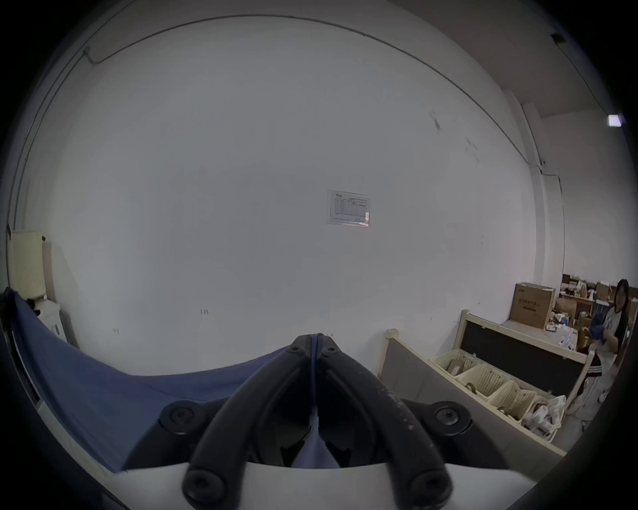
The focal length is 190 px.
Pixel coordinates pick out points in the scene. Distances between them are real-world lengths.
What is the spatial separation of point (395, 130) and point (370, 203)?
55.2 centimetres

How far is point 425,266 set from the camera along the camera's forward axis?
1.06 meters

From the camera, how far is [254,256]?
79.5cm

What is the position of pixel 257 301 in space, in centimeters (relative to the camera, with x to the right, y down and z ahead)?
(-28.3, 20.9, 81.0)

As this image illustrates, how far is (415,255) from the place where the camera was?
3.372 ft

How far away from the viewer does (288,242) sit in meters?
0.83

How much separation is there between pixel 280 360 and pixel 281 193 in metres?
0.81

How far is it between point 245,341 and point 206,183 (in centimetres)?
75.5

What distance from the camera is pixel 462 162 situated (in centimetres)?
113.1

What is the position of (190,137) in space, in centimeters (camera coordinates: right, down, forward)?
(-62.1, -56.7, 64.9)

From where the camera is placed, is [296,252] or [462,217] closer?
[296,252]

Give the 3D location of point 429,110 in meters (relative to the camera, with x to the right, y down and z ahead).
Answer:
(0.875, -1.149, 1.028)

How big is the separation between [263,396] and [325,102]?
1.18m

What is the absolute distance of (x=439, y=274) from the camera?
3.604 feet

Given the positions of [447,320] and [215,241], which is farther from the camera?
[447,320]

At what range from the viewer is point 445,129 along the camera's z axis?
1076mm

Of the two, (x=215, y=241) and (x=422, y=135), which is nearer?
(x=215, y=241)

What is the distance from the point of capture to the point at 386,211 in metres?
0.95

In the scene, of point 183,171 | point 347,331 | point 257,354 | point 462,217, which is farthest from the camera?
point 462,217

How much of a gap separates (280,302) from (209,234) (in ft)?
1.46

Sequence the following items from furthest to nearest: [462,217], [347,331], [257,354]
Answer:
[462,217], [347,331], [257,354]

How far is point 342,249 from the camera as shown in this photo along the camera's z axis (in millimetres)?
901

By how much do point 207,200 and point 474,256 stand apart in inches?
72.76
